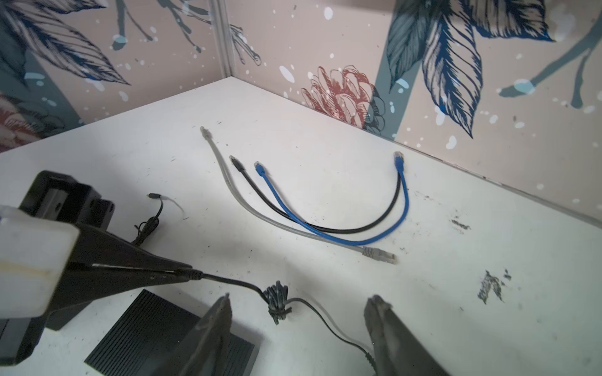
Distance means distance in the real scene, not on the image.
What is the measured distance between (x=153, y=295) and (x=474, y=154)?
592 millimetres

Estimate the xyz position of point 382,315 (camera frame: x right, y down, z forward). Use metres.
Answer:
(0.031, 0.046, 0.079)

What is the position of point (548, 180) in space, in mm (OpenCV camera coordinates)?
(457, -7, 387)

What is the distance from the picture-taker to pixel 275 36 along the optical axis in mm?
620

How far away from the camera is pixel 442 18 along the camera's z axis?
0.380m

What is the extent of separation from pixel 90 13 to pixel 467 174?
90.2cm

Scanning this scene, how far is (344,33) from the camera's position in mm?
498

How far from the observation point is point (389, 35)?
0.443 meters

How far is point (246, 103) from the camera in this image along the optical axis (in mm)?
617

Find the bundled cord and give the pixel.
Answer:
(277, 302)

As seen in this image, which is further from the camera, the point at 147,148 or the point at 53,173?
the point at 147,148

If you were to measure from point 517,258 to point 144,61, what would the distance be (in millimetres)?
923

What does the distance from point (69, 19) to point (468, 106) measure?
0.875m

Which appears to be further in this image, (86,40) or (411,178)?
(86,40)

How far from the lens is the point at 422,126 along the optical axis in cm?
48.1

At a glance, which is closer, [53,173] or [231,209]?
[53,173]

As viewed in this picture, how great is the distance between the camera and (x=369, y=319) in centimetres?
9.2

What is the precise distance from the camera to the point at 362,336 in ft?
0.760
